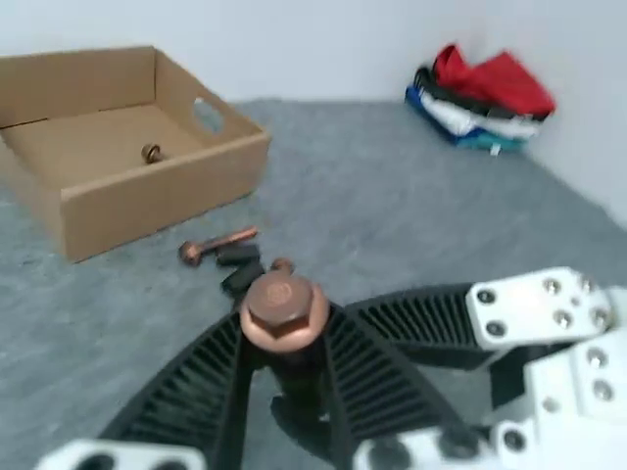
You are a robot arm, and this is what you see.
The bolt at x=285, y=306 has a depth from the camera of 10.6 centimetres.
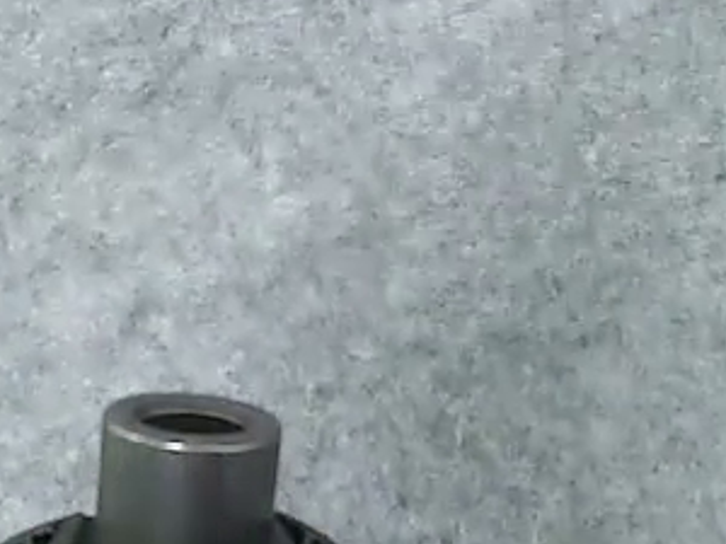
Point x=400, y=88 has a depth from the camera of 30.1 centimetres.
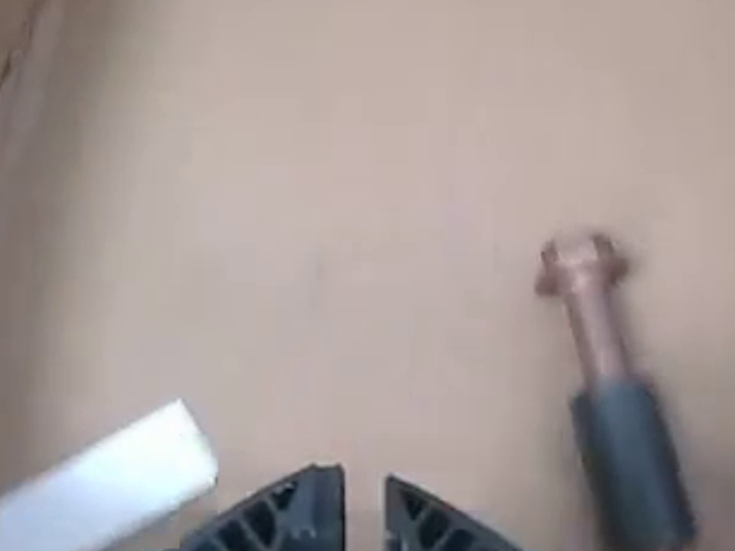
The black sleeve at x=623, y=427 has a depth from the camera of 21.1 centimetres.
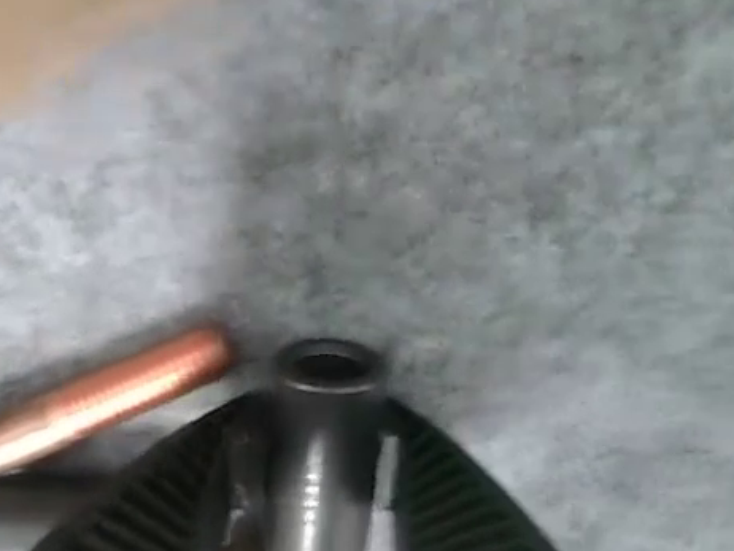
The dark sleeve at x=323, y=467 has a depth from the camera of 10.1 centimetres.
